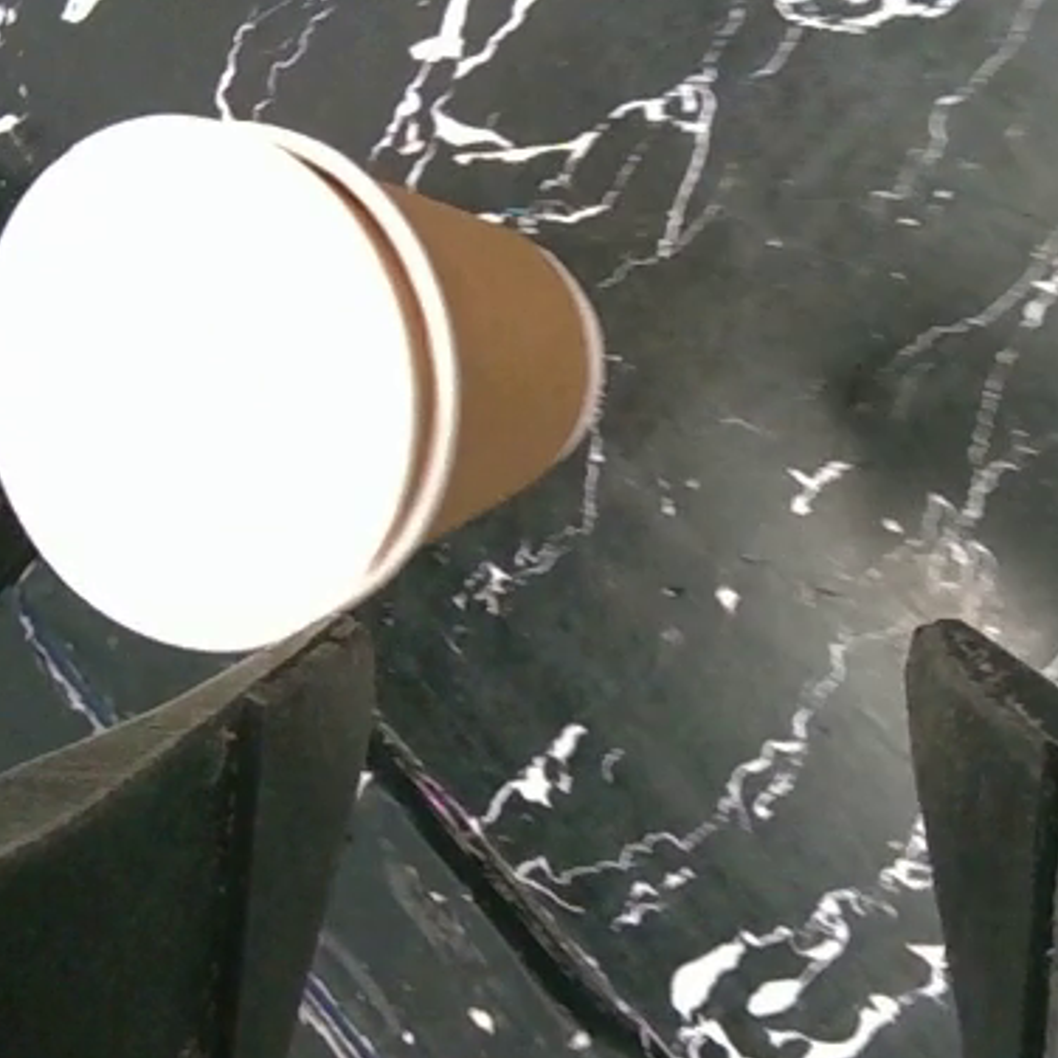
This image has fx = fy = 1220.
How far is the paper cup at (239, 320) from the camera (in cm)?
19.9
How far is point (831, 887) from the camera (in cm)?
28.9
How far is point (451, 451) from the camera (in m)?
0.200
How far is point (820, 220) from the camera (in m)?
0.267
